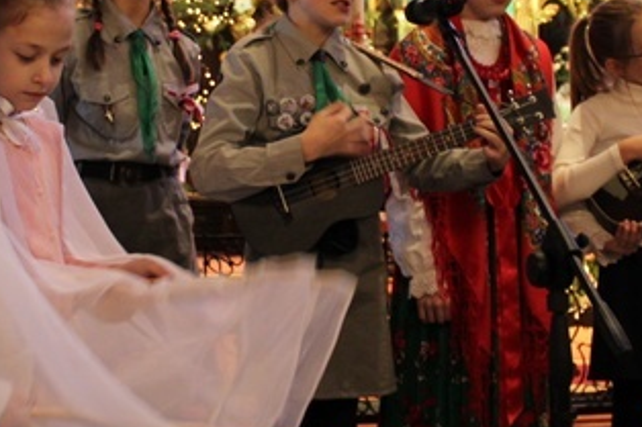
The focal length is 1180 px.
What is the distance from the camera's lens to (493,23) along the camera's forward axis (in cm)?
284

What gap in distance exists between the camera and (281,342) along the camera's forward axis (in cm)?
166

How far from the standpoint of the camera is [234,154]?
2472mm

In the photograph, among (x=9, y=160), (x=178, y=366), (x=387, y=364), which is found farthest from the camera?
(x=387, y=364)

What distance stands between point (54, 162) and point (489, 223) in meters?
1.12

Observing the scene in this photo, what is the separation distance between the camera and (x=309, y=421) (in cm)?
255

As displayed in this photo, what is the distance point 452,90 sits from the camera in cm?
276

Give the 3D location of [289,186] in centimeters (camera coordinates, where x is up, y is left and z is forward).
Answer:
(6, 7, 251)

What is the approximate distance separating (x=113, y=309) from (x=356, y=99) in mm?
1078

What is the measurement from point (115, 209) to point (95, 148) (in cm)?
15

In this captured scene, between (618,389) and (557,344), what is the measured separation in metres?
0.74

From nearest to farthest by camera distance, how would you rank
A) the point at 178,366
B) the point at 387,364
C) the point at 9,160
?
the point at 178,366 < the point at 9,160 < the point at 387,364

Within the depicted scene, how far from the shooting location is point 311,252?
8.27 ft

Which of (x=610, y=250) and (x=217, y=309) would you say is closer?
(x=217, y=309)

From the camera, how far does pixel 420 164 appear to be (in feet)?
8.54

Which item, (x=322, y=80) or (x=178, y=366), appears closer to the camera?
(x=178, y=366)

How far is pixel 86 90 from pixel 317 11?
558 mm

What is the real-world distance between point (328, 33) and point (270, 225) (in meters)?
0.47

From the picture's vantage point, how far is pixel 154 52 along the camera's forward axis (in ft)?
9.12

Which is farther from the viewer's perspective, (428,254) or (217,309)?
(428,254)

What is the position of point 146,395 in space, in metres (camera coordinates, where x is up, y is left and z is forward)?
(-0.24, 0.23, 1.57)

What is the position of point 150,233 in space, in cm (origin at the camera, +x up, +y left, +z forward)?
(-4, 39, 268)

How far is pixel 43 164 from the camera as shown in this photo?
199 centimetres
